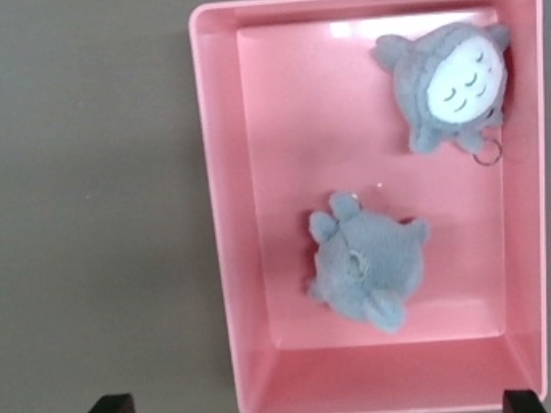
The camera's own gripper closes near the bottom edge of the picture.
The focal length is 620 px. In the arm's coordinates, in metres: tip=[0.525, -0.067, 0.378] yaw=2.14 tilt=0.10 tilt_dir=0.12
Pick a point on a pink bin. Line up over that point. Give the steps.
Pink bin: pixel (376, 204)
Going straight down, the gripper lands at: (361, 155)
Offset right in the image ≈ 0.012 m
Offset up in the image ≈ -0.044 m
Image right, in the arm's axes = (cos(yaw), sin(yaw)) = (cos(2.14), sin(2.14)) = (-0.539, 0.842)
Image up, in the arm's axes = (-sin(yaw), cos(yaw)) = (-0.842, -0.539)
Move = offset right × image right + offset up × image up = 0.012 × (-0.539, 0.842) + (-0.044) × (-0.842, -0.539) = (0.031, 0.034) m
New position = tip + move = (0.525, -0.067) + (0.031, 0.034) = (0.556, -0.033) m
Distance to move = √(0.031² + 0.034²) = 0.046 m
Lined up already (within 0.02 m)? 0.046 ≥ 0.02, so no
